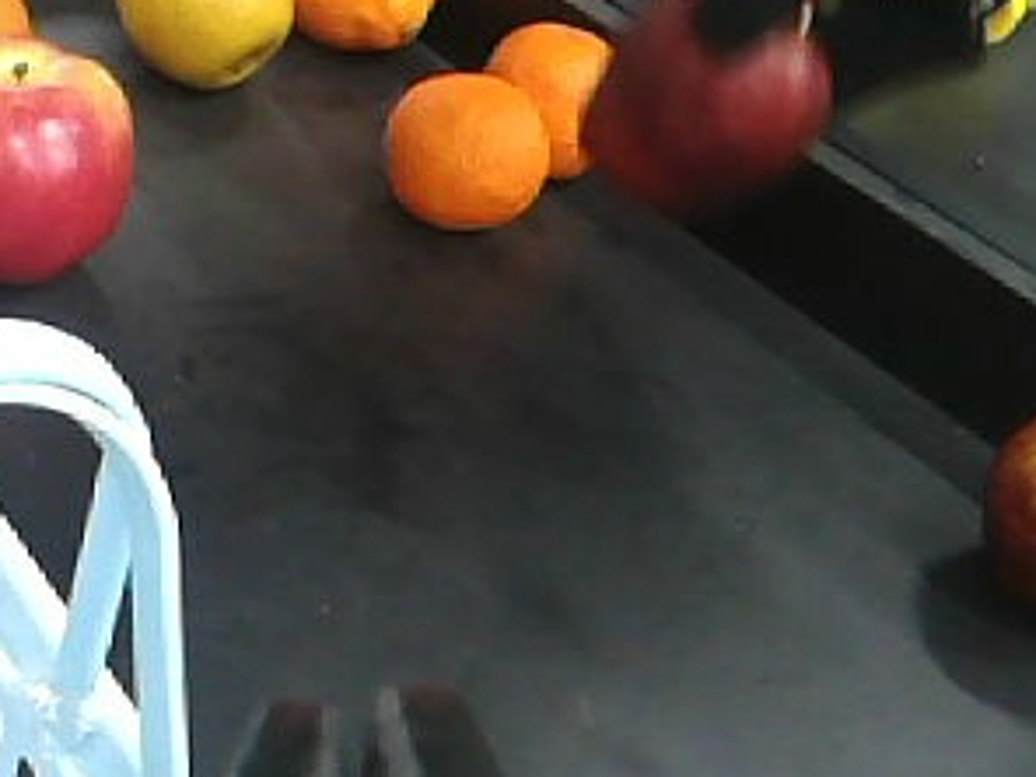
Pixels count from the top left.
### Moving a pointer leftward across the image, is the smaller orange at 463,138 reached after the red apple?
Options: yes | no
no

### If I put my fingers on the right side of the smaller orange at 463,138, from the camera's view, are they between the smaller orange at 463,138 and the red apple?
Options: no | yes
no

